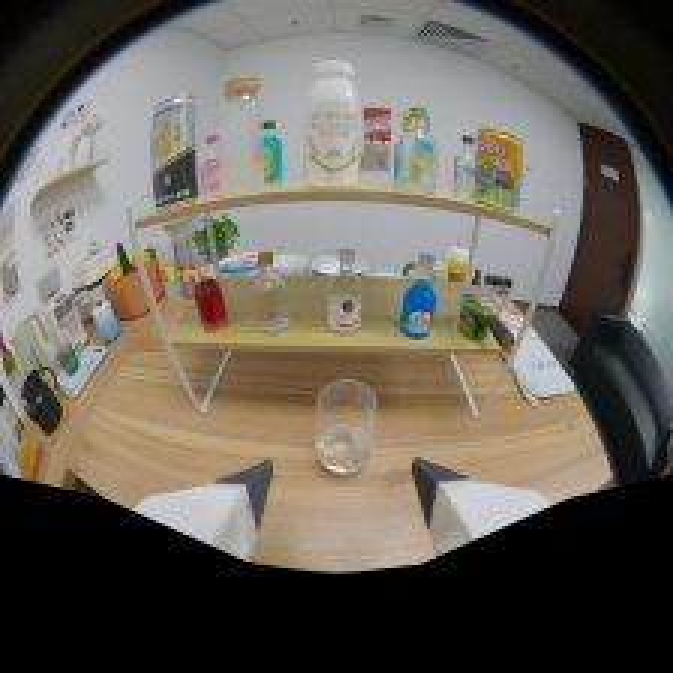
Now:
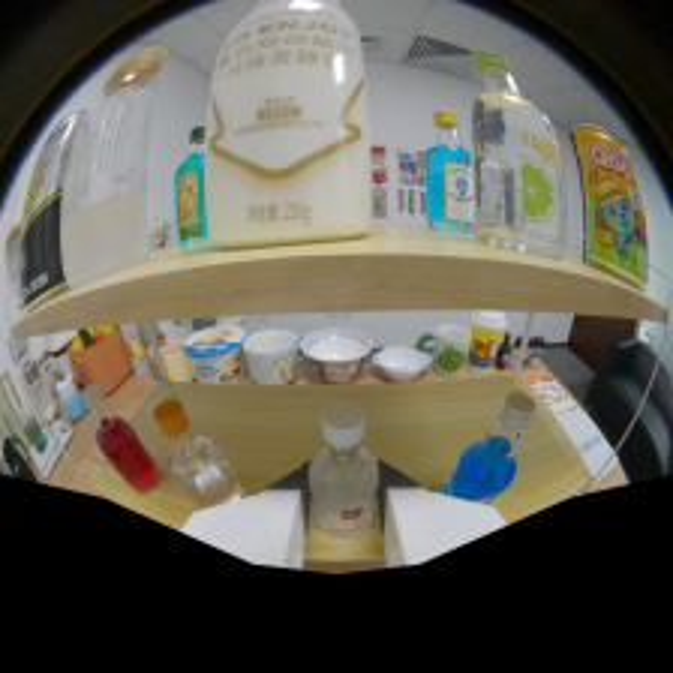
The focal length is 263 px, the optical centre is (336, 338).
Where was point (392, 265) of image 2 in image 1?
[359, 192]
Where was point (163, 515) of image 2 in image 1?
[232, 338]
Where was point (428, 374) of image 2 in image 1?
hidden
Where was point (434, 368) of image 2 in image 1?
hidden
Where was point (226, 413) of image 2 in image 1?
hidden
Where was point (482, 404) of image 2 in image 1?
hidden
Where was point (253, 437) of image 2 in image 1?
[290, 298]
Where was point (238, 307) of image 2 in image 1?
[325, 200]
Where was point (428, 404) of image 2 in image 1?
[397, 288]
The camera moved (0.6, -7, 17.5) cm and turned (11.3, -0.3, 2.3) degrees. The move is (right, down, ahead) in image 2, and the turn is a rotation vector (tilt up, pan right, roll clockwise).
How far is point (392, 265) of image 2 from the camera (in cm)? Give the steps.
Match in image 1: (359, 192)
Lens distortion: too large to triangulate
Estimated depth ≈ 4.4 cm
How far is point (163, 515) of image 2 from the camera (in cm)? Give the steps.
Match in image 1: (232, 338)
Lens distortion: too large to triangulate
Estimated depth ≈ 13.1 cm
